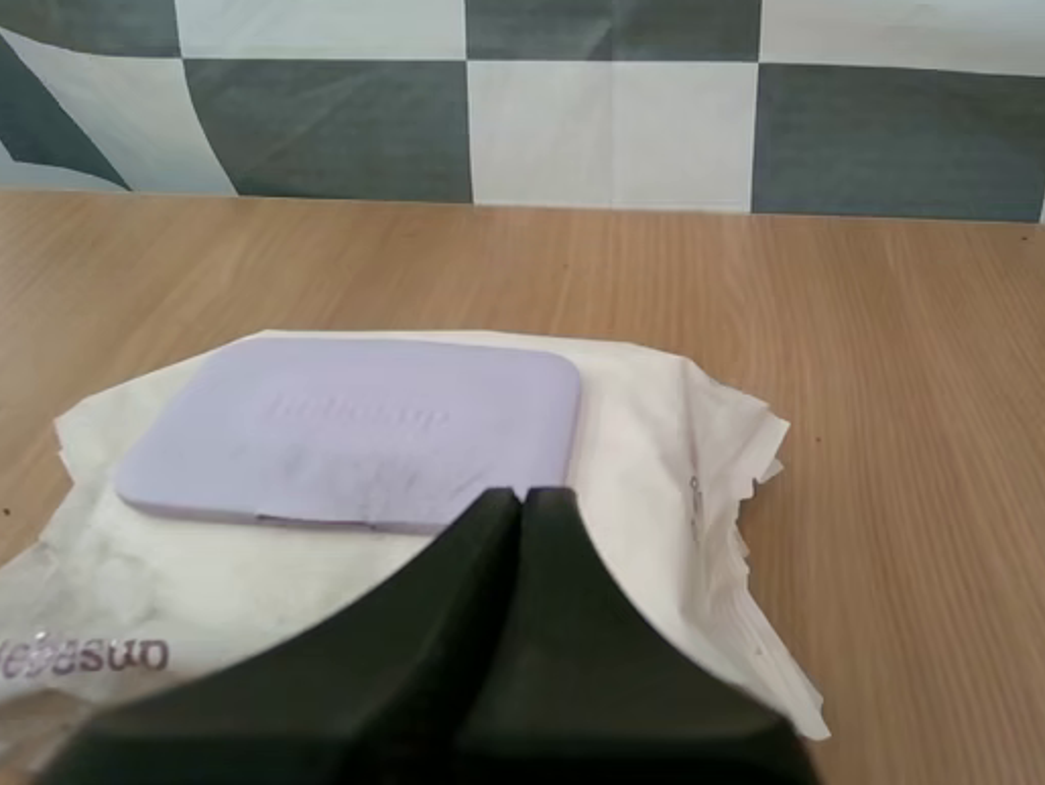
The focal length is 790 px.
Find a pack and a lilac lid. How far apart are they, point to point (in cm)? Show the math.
Pack: pixel (653, 480), depth ≈ 19.5 cm
Lilac lid: pixel (360, 432), depth ≈ 19.7 cm
Difference across the image ≈ 7.4 cm
Depth difference = 19.7 - 19.5 = 0.2 cm
Distance = sqrt(difference across the image^2 + depth difference^2) = sqrt(7.4^2 + 0.2^2) = 7.4 cm
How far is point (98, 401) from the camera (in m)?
0.25
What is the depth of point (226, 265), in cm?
39.8
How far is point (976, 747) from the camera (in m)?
0.20
